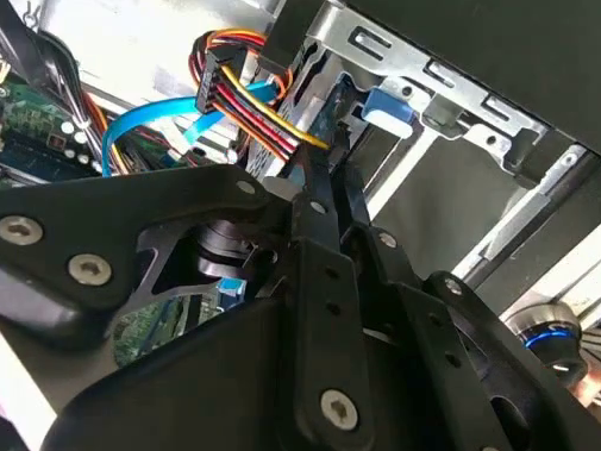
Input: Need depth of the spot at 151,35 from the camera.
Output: It's roughly 28 cm from the lens.
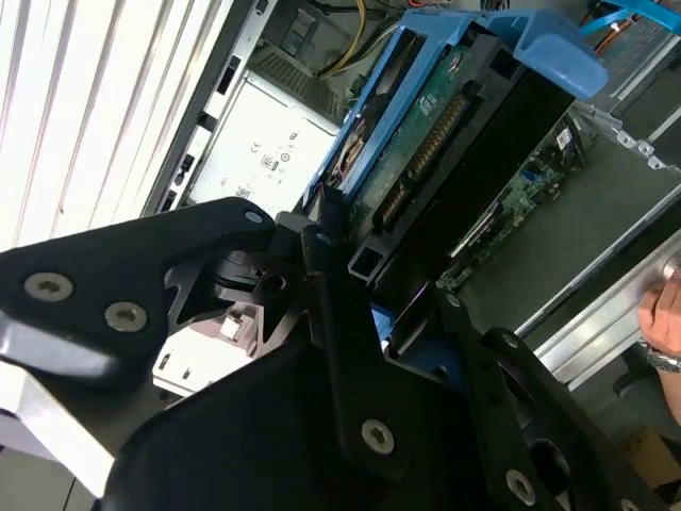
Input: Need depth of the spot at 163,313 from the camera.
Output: It's roughly 7 cm from the lens.
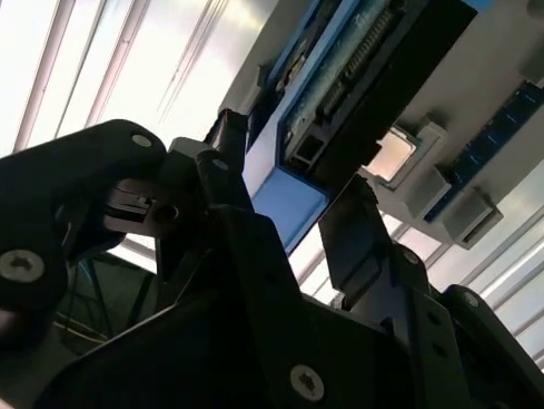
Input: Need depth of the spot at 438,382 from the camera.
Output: It's roughly 8 cm from the lens.
